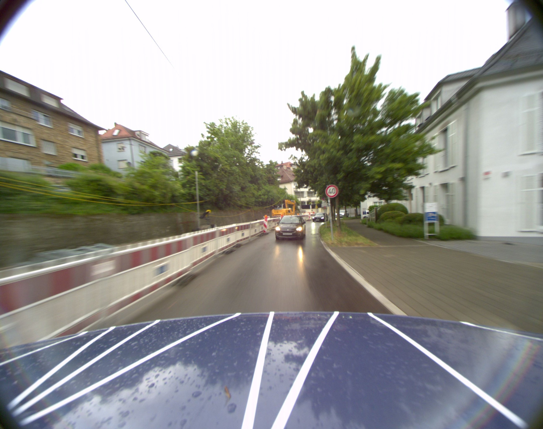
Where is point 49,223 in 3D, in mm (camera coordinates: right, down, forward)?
(-9894, 312, 8465)

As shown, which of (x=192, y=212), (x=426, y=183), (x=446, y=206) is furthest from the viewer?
(x=192, y=212)

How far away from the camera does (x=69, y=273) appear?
2187 millimetres

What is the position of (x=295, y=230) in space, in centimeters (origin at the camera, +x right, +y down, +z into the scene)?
(142, 82, 1160)

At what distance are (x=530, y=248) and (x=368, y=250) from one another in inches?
224

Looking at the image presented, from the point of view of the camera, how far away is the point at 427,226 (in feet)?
32.0

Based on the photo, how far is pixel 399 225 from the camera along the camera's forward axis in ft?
40.4

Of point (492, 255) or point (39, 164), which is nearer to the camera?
point (492, 255)

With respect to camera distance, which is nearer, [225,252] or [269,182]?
[225,252]

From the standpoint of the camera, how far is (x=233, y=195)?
83.4 ft

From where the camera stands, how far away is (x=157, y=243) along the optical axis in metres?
13.4

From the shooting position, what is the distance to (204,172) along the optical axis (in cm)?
2052

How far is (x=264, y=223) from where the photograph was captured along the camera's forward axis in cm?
1434

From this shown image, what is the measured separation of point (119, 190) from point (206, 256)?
404 inches

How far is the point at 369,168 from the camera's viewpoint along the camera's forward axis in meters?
7.87

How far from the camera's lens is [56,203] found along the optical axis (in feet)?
30.0

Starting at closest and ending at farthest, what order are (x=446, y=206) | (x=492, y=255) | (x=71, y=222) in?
1. (x=492, y=255)
2. (x=71, y=222)
3. (x=446, y=206)

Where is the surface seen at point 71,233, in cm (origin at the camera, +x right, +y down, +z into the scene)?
(-968, 81, 920)

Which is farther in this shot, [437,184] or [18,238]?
[437,184]

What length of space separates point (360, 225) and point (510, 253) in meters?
13.0

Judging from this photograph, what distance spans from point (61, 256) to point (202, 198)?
42.9 ft

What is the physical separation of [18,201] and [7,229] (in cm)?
123

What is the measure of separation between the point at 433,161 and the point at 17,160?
34041mm
